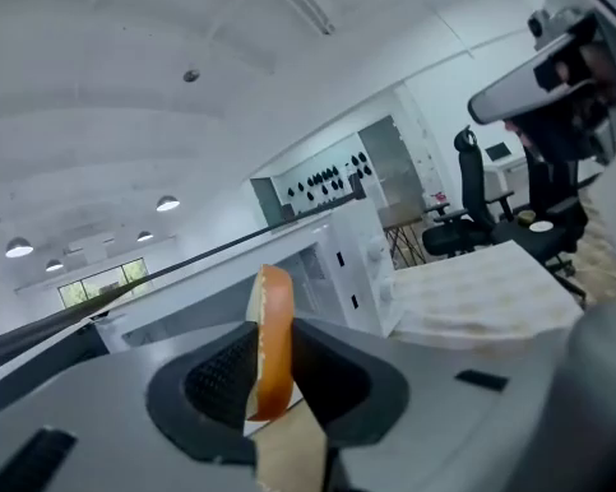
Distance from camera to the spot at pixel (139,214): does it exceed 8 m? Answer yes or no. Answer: No
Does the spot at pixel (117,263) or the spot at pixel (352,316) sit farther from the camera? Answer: The farther one is the spot at pixel (117,263).
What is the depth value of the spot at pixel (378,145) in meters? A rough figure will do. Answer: Maybe 4.1 m.
